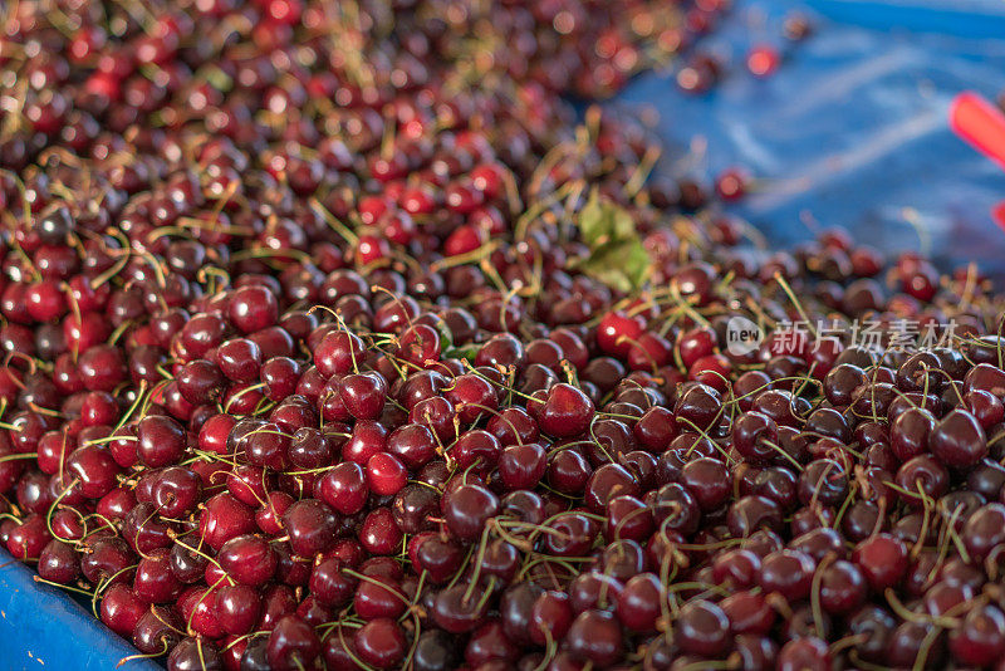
| the cherry at 959,440 camera range | 52 cm. |
| the green leaf at 612,245 aperture needed | 4 cm. |
| required jaw opening for the cherry at 959,440 | 2 cm. |
| distance camera to the green leaf at 612,245 | 77 cm. |
| straight-line distance the cherry at 959,440 to the green leaf at 612,245 | 30 cm. |
